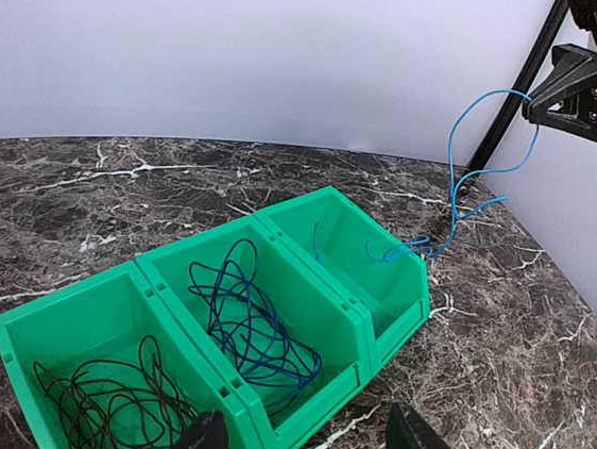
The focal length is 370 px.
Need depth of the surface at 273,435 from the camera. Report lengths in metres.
0.212 metres from the camera.
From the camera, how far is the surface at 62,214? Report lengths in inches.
14.4 inches, roughly.
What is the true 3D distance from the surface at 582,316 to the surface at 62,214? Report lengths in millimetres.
Looks like 839 millimetres.
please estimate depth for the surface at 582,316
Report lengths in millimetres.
Maybe 519 millimetres.
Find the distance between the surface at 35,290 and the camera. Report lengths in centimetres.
Maybe 28.5 centimetres.
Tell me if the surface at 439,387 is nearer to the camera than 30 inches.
yes
